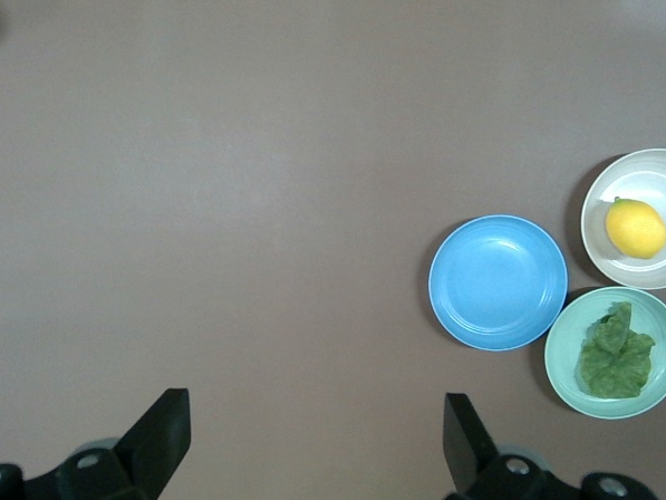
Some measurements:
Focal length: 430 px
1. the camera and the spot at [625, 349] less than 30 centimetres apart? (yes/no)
No.
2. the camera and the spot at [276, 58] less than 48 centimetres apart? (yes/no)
No.
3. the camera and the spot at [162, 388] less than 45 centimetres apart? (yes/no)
No.
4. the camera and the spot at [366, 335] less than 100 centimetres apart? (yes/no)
Yes.
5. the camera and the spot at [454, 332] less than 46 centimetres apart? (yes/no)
No.
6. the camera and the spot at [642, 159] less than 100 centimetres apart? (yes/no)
Yes.
